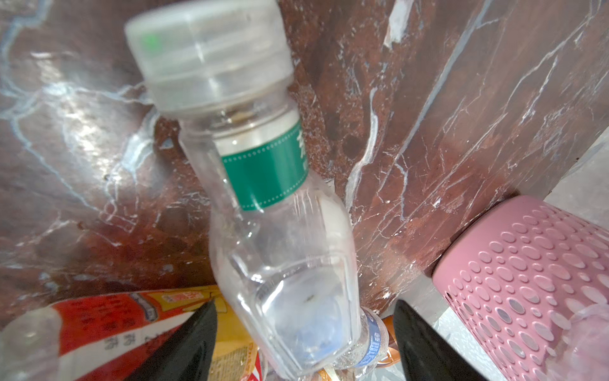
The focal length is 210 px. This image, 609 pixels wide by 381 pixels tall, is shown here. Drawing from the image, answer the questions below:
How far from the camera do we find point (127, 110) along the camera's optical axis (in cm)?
7.6

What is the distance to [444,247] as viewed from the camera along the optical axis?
316 millimetres

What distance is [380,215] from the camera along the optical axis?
0.189 meters

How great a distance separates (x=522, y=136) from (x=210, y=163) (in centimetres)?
30.5

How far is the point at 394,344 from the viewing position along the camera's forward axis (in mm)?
330

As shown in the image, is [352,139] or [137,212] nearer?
[137,212]

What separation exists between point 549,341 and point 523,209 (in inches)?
5.65

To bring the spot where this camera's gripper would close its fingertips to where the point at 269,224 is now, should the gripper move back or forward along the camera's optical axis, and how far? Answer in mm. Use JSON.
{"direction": "back", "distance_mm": 24}

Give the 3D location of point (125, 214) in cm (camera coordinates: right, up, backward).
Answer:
(-8.0, -1.0, -9.5)

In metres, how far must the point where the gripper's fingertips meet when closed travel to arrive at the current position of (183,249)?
0.073

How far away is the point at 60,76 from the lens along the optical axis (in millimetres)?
65

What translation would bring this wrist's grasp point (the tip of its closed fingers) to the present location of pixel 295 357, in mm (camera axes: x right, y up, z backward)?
(-3, -25, -9)

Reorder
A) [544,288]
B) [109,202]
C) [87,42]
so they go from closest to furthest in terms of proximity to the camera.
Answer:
[87,42]
[109,202]
[544,288]

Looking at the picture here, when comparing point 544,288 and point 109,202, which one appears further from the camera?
point 544,288

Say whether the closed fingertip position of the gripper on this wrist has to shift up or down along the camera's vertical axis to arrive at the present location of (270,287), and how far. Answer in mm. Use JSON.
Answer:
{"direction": "up", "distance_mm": 19}

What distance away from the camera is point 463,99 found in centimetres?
14.9

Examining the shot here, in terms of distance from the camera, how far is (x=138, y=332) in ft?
0.285

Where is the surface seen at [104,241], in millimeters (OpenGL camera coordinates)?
(-92, -22, -98)

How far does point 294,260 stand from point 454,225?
29.1 centimetres

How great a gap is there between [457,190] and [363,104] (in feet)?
0.583

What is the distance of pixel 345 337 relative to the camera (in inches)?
4.60

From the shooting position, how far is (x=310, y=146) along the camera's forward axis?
11.8cm

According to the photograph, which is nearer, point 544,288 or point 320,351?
point 320,351

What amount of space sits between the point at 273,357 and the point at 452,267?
30.8 cm

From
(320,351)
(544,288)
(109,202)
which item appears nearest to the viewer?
(109,202)

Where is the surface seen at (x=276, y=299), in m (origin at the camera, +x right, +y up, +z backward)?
(-0.010, -0.037, -0.077)

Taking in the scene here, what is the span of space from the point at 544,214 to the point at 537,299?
10.7cm
